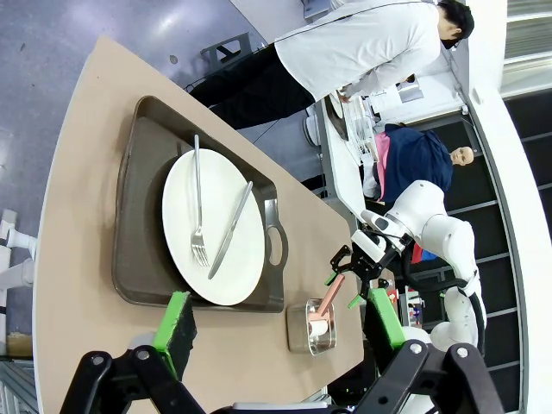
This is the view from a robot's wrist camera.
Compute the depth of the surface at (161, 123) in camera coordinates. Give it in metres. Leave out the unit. 0.444
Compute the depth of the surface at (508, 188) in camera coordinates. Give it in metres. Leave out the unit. 3.575
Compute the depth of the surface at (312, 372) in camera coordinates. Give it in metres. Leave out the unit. 0.714
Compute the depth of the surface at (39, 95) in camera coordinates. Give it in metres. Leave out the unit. 0.963
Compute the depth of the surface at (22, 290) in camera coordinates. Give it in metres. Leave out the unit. 0.815
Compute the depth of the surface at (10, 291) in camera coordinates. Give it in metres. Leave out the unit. 0.767
